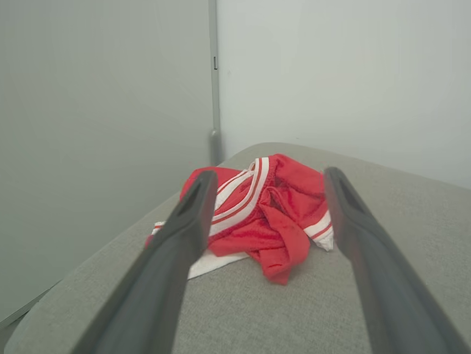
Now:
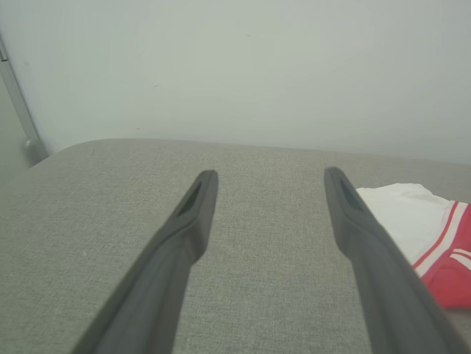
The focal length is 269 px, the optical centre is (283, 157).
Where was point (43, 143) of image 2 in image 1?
[221, 134]
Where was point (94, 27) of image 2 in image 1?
[289, 51]
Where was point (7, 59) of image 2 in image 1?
[217, 68]
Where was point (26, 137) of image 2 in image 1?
[213, 128]
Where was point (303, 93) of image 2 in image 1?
[469, 131]
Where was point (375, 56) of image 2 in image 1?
out of view
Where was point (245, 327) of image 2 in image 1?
[458, 329]
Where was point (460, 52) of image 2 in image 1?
out of view
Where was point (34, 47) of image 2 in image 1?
[239, 61]
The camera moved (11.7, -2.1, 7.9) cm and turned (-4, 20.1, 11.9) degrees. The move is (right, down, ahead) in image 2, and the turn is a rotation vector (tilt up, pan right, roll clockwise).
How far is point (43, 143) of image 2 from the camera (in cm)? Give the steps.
Match in image 1: (221, 134)
Lens distortion: too large to triangulate
Estimated depth ≈ 69.0 cm
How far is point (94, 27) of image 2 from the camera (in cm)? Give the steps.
Match in image 1: (289, 51)
Lens distortion: too large to triangulate
Estimated depth ≈ 54.4 cm
